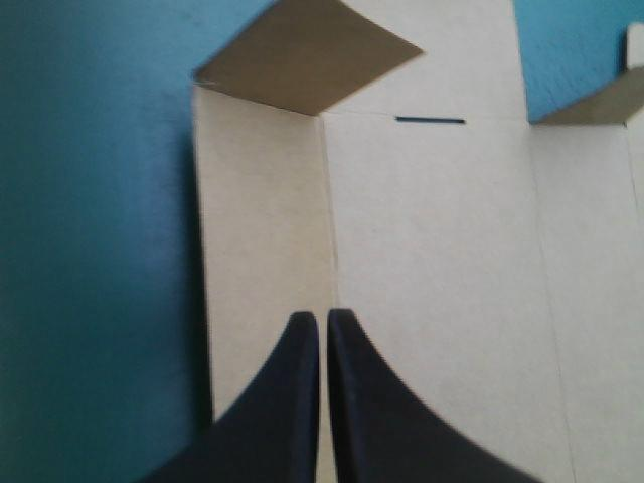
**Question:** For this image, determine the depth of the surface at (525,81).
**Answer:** about 41.0 centimetres

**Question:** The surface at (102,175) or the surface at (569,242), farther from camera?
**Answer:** the surface at (569,242)

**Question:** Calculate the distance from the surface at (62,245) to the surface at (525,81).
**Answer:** about 36.1 centimetres

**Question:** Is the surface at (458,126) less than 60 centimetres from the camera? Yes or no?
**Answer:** yes

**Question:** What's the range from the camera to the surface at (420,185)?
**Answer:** about 36.3 centimetres

